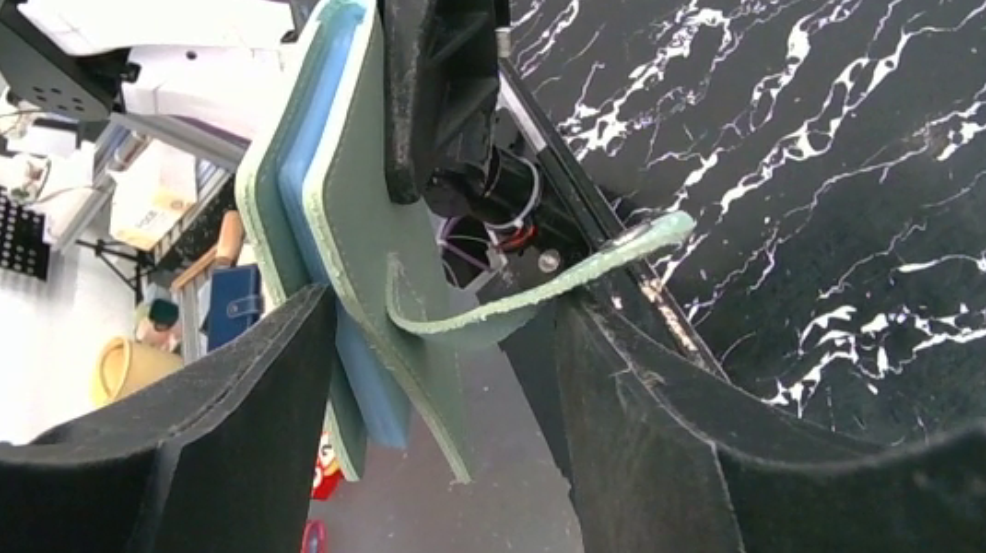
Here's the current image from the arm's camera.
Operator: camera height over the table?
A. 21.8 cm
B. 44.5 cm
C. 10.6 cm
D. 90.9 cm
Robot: B
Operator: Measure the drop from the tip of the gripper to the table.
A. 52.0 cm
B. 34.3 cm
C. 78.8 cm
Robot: B
